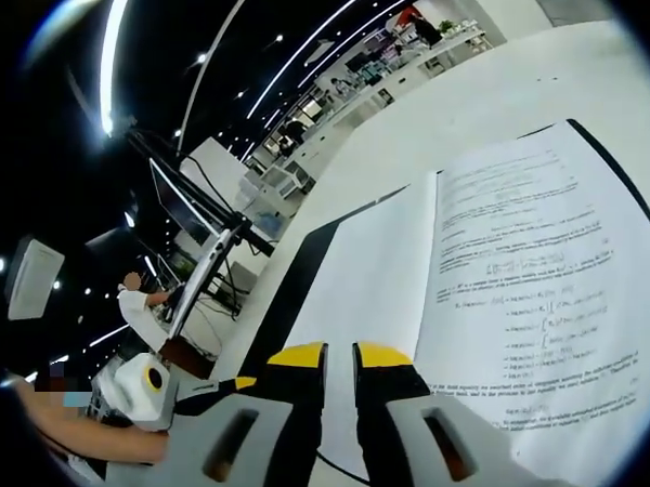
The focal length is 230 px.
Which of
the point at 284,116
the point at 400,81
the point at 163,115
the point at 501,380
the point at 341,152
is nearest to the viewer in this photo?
the point at 501,380

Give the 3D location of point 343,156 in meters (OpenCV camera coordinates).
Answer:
(0.061, -0.291, 0.724)

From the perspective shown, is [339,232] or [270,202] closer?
[339,232]

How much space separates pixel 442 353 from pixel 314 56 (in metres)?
6.620

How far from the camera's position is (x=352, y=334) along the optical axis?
19.0 centimetres

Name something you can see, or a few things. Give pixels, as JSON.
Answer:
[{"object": "printed page", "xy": [532, 284]}]

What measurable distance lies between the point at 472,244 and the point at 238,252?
196.2 cm

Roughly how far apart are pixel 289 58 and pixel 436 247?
567.7 centimetres

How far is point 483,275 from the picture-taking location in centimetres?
12.3

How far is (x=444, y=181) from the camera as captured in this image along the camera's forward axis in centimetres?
21.7

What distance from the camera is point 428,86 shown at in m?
0.607

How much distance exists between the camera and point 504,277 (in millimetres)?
110

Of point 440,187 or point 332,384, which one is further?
point 440,187

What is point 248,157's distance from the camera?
17.004 ft

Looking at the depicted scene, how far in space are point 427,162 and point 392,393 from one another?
30.6cm

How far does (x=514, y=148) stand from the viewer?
6.18 inches

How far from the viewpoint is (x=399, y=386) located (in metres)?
0.075

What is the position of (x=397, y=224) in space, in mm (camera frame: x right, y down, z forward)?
(80, -21, 244)
